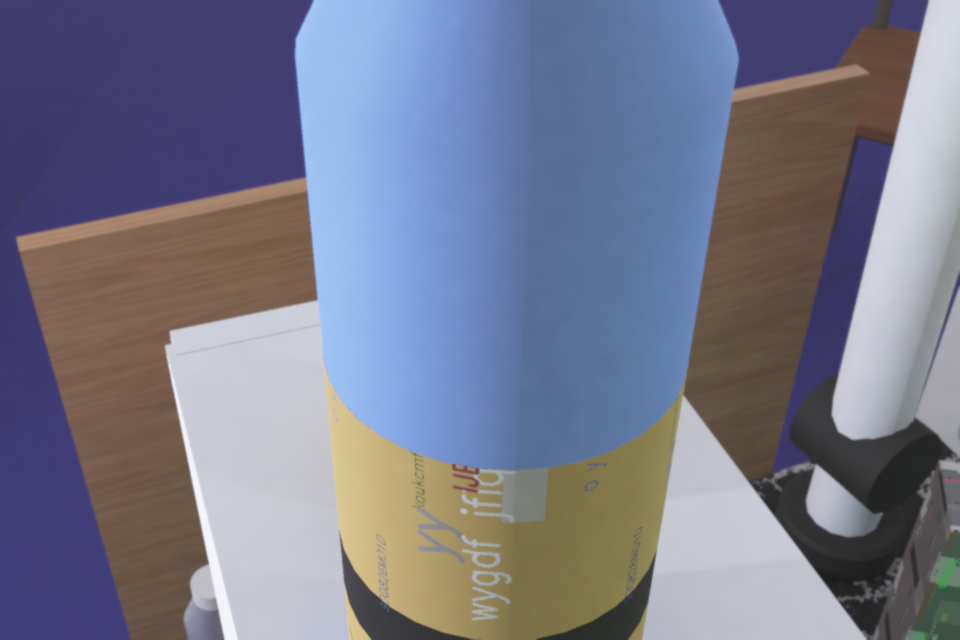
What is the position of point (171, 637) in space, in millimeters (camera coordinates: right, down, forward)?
(-308, 317, 1148)

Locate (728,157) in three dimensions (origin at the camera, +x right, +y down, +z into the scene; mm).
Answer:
(231, -151, 1071)

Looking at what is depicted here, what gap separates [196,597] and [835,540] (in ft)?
1.66

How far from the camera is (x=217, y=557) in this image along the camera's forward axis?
0.42m

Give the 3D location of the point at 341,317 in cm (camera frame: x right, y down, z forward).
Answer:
(-2.9, -0.1, 24.3)

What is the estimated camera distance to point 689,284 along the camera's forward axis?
0.785 ft

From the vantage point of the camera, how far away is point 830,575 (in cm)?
94.3

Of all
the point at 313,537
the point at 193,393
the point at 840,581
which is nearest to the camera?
the point at 313,537

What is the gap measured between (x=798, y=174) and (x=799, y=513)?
347mm

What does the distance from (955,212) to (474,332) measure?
60.5cm

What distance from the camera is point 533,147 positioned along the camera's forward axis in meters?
0.20

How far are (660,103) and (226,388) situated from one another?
1.086 ft

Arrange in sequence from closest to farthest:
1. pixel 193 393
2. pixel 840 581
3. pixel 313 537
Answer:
pixel 313 537 → pixel 193 393 → pixel 840 581

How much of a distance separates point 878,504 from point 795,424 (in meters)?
0.09

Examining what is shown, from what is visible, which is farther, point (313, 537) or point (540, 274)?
point (313, 537)

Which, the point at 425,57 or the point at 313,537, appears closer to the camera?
the point at 425,57

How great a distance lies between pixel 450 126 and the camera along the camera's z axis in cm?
19.7

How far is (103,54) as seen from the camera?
3096 mm

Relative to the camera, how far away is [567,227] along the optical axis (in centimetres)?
20.7

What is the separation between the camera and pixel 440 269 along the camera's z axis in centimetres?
21.5

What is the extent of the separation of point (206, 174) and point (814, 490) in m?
1.96

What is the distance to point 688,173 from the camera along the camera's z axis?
0.21 meters

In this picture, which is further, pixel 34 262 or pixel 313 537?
pixel 34 262
